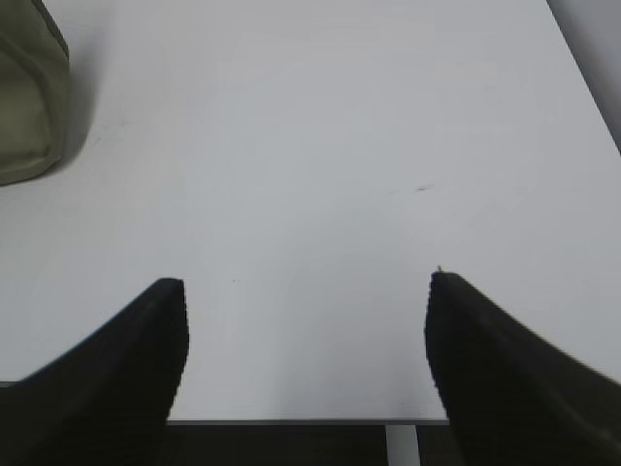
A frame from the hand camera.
Operator: How far is the bag at (33, 46) beyond where the jaws currently end, along the gripper axis?
Robot: 27.0cm.
Operator: what correction lines the end effector up with the bag at (33, 46)? horizontal and vertical
Robot: Left: 19.2cm / up: 4.1cm.
